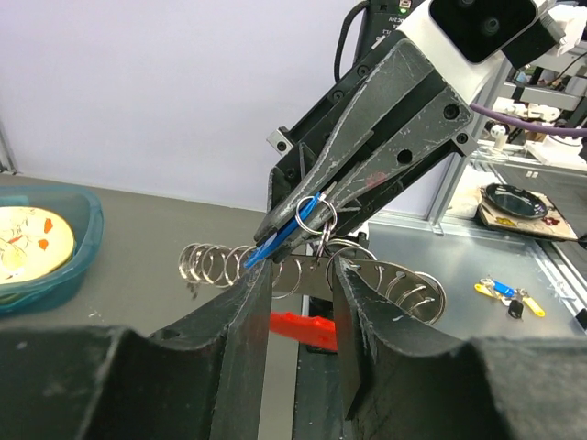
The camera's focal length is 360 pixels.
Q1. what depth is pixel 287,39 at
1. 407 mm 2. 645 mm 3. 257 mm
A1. 2. 645 mm

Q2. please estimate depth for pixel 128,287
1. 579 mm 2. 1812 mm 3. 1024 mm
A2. 1. 579 mm

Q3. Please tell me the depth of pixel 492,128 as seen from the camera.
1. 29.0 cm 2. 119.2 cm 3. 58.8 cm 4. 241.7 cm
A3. 2. 119.2 cm

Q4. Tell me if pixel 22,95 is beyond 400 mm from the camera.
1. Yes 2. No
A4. 1. Yes

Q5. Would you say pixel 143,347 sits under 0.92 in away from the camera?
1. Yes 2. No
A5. 2. No

